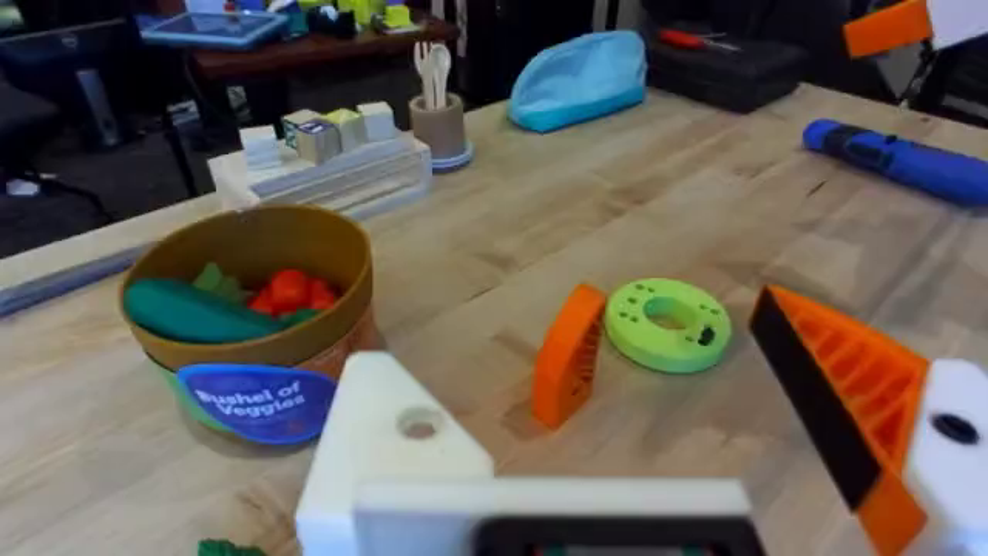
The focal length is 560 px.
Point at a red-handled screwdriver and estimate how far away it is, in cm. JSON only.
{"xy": [673, 37], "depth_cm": 82.8}
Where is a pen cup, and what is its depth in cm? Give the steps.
Location: (437, 124)
Opposite edges: (413, 130), (464, 124)
Span in pixels = √((464 − 413)² + (130 − 124)²) = 51 px
Actual span ≈ 5.7 cm
Depth = focal length × actual span ÷ span in pixels = 560 × 5.7 ÷ 51 = 62.6 cm
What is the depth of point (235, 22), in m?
1.447
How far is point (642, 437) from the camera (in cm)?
35.0
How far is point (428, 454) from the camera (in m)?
0.101
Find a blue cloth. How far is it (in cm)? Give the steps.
Location: (581, 82)
Opposite edges: (565, 42), (588, 119)
Span in pixels = √((588 − 565)² + (119 − 42)²) = 80 px
Actual span ≈ 10.0 cm
Depth = focal length × actual span ÷ span in pixels = 560 × 10.0 ÷ 80 = 70.0 cm
